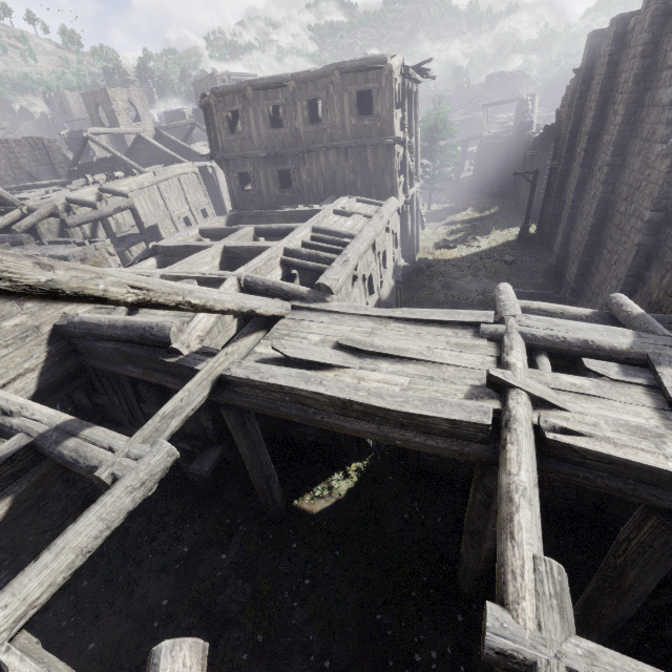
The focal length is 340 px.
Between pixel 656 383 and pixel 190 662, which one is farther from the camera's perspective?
pixel 656 383

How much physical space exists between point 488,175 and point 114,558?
42503mm

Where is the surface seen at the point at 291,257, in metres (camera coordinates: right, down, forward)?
(-1.31, -2.29, 9.83)

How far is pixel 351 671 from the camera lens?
6.64 meters

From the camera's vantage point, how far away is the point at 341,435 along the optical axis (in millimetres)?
9867

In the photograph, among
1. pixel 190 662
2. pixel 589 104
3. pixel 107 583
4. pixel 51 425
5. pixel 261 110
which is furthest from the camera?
pixel 589 104

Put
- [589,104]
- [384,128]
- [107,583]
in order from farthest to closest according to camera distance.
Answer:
[589,104] > [384,128] > [107,583]

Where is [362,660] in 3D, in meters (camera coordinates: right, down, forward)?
(0.54, 6.52, 6.74)

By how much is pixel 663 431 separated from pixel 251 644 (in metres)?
8.32

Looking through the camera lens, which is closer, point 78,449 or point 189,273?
point 78,449

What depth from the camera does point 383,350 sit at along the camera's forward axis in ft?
19.3

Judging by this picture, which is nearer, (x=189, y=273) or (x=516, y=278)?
(x=189, y=273)

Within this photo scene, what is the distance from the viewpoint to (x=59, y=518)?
8258 millimetres

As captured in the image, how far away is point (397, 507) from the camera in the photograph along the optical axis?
9.12m

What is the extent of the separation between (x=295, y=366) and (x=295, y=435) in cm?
508

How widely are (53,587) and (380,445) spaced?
8519mm

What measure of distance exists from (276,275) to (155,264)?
186 inches

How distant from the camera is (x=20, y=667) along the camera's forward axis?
9.27 feet

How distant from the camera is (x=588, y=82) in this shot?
18.6 m

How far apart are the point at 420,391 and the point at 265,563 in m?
6.57

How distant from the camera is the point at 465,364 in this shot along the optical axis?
17.9 ft

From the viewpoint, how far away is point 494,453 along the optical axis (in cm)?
453

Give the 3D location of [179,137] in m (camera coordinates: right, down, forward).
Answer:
(-26.35, -33.40, 56.41)
